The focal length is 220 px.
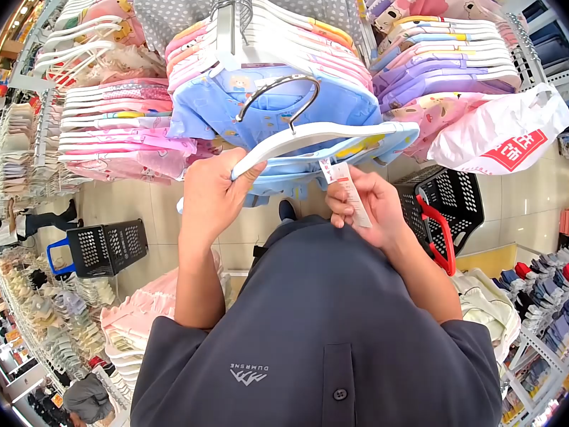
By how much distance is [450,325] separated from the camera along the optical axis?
0.247 m

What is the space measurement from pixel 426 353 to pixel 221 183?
277 millimetres

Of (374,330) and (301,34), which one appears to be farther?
(301,34)

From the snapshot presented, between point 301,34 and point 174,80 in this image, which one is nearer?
point 301,34

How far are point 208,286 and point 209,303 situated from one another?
0.033m

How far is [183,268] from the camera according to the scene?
263mm

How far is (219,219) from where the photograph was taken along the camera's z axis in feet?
0.762

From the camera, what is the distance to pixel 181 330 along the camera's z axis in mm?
273

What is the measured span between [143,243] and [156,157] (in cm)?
130.4

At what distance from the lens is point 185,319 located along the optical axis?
11.22 inches

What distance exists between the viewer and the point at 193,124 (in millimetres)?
505

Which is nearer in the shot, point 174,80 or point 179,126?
point 174,80

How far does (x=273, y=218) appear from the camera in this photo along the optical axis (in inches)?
53.51

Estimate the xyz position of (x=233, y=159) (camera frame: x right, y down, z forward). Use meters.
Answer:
(-0.056, -0.059, 0.231)

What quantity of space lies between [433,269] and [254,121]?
47.4 centimetres

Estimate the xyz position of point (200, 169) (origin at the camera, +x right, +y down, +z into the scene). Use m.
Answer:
(-0.090, -0.047, 0.220)

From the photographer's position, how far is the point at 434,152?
433 mm

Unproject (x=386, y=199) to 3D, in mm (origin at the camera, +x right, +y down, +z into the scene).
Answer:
(135, -18, 267)

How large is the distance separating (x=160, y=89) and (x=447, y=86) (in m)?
0.690

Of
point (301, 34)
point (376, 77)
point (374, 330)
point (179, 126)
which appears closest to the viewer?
point (374, 330)

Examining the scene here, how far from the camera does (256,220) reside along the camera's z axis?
1390 mm

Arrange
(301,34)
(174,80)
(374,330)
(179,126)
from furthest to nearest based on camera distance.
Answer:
(179,126) → (174,80) → (301,34) → (374,330)

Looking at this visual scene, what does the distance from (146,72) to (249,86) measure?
1.464 ft
